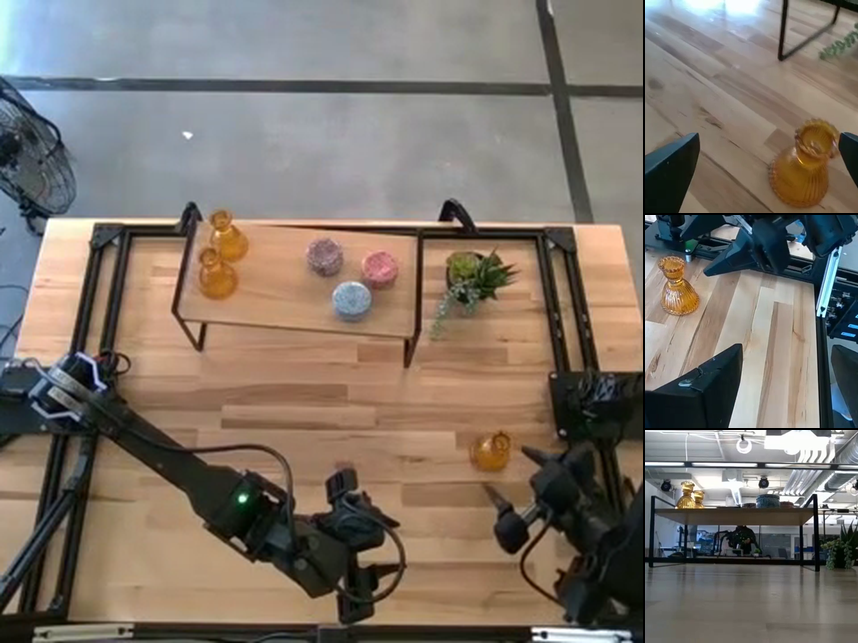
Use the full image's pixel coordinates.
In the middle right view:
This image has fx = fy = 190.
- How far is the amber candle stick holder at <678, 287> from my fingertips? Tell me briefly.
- Around 29.5 centimetres to the amber candle stick holder at <678, 287>.
